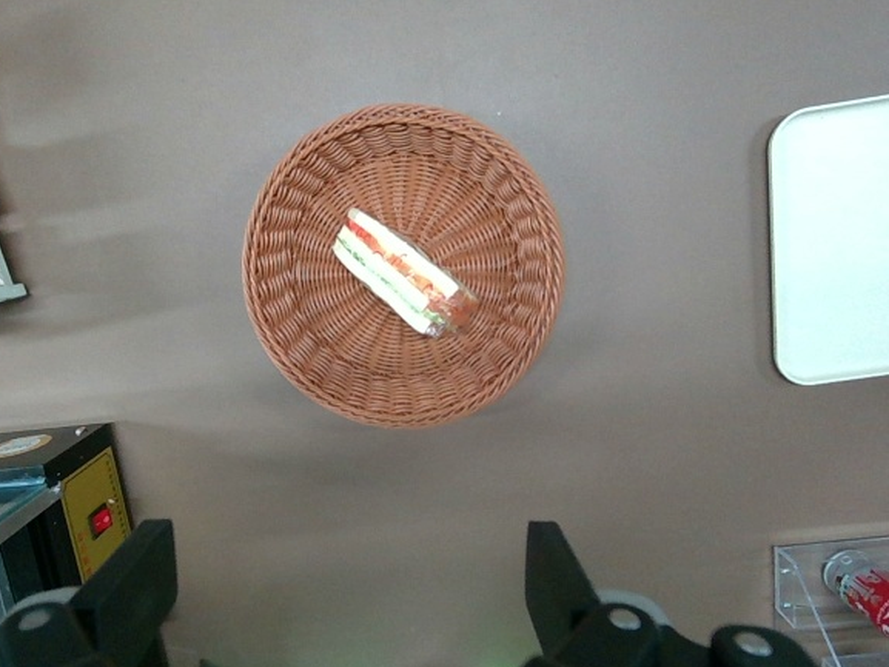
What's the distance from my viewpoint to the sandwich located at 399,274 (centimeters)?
50.1cm.
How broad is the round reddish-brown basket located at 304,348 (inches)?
11.5in.
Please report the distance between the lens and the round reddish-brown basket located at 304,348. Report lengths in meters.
0.592m.
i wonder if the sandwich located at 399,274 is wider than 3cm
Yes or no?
Yes.
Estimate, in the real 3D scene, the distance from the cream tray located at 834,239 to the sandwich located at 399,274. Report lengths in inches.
16.7in.
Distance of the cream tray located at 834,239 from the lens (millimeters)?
568mm.
